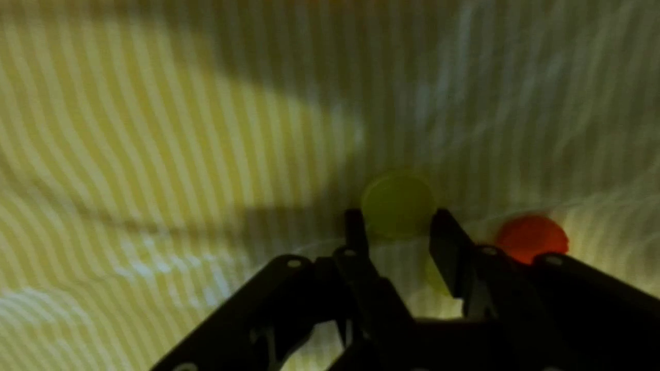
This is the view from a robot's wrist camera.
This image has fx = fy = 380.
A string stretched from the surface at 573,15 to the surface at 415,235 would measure 0.099 meters.
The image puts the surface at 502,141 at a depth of 0.151 meters.
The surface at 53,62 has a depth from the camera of 0.132 meters.
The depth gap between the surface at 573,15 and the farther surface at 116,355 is 0.071 meters.
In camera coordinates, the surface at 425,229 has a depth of 0.164 meters.
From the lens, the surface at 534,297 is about 0.096 meters away.
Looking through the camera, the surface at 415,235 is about 0.165 meters away.
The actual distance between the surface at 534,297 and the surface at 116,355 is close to 0.208 meters.
